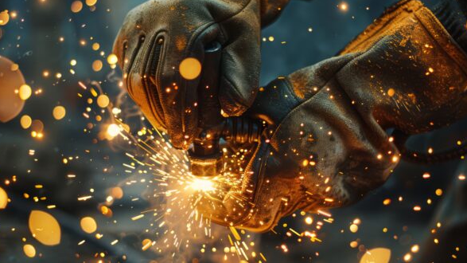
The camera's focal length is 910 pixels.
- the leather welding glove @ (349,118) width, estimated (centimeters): 12.6
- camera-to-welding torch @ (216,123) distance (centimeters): 85.1
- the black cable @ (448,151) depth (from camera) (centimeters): 96.9
